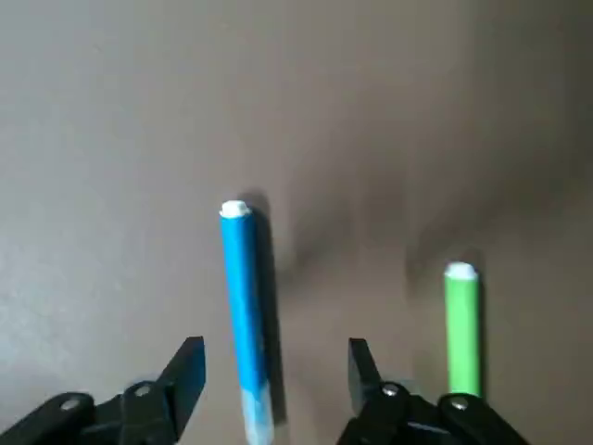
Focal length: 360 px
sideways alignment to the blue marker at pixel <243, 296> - Left by 0.7 in
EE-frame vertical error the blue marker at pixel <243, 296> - Up by 0.6 in
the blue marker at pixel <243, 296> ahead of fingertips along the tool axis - 1.0 in
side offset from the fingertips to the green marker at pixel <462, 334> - Right by 3.8 in
